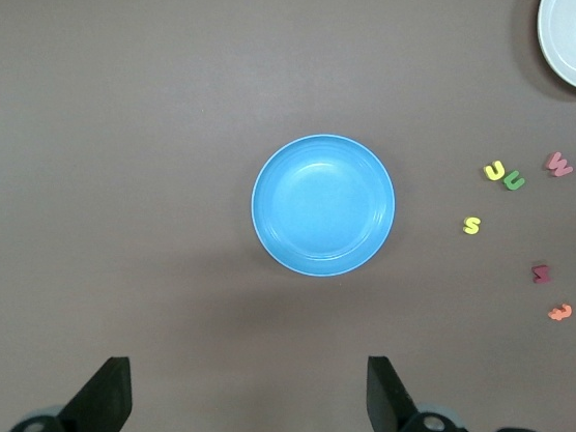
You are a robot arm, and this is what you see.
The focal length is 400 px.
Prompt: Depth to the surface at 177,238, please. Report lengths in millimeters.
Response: 581 millimeters.

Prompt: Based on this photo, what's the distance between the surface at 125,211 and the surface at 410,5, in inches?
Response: 19.2 inches.

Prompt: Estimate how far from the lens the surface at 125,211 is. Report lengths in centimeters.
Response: 57.3 centimeters.

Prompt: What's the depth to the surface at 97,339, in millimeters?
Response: 601 millimeters.

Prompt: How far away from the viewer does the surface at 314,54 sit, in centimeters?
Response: 54.7 centimeters.

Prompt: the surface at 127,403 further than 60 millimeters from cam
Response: Yep.

